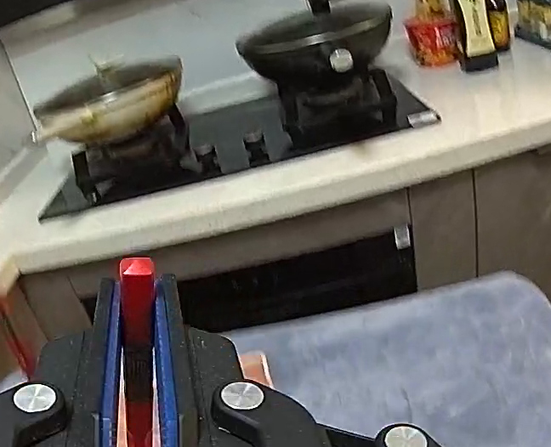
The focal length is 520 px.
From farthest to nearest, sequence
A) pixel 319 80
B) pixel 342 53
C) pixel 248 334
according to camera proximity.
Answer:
pixel 319 80 > pixel 342 53 > pixel 248 334

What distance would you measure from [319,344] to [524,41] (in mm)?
1010

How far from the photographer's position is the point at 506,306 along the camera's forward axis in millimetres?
549

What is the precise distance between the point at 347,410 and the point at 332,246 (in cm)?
40.8

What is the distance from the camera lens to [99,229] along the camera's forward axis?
33.00 inches

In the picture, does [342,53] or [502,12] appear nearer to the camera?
[342,53]

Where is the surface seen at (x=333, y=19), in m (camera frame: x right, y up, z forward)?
(0.120, 0.368, 0.921)

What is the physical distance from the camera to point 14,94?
121.8cm

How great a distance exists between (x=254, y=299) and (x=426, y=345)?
42.7cm

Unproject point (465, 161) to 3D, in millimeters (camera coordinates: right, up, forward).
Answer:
(308, 90, 804)

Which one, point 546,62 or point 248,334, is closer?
point 248,334

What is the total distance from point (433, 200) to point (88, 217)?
0.593 m

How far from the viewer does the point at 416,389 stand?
0.488m

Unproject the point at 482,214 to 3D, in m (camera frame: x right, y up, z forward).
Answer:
(0.363, 0.007, 0.867)

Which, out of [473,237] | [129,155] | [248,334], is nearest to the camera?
[248,334]

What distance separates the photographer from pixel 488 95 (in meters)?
0.936

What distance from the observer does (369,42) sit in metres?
0.916

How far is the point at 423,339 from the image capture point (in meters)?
0.545

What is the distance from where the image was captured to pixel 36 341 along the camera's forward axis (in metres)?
0.877

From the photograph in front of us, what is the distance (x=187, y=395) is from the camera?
8.4 cm

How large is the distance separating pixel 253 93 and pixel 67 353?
1.242m

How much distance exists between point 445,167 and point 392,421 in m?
0.461

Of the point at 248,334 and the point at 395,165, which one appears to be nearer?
the point at 248,334
